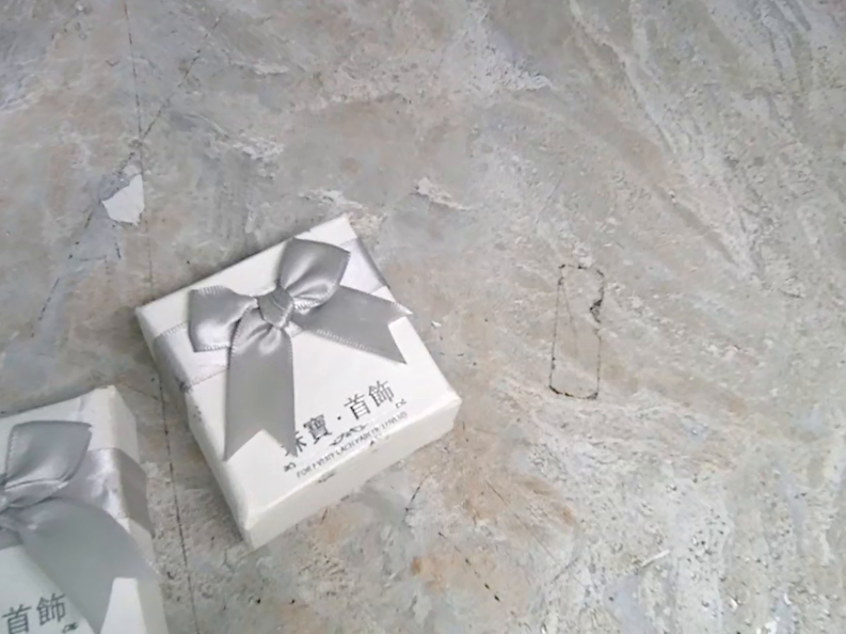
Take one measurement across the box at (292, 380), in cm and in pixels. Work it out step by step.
Real span ~ 7.2 cm
Endpoints: (192, 430), (411, 322)
Span in the image = sqrt((411 - 192)**2 + (430 - 322)**2) = 244 px
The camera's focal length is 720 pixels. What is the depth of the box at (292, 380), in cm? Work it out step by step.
Distance = focal length * real span / span in the image = 720 * 7.2 / 244 = 21.2 cm
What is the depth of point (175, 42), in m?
0.314
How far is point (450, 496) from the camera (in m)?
0.246
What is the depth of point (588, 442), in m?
0.261
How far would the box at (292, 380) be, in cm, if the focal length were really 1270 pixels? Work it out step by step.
Distance = focal length * real span / span in the image = 1270 * 7.2 / 244 = 37.5 cm
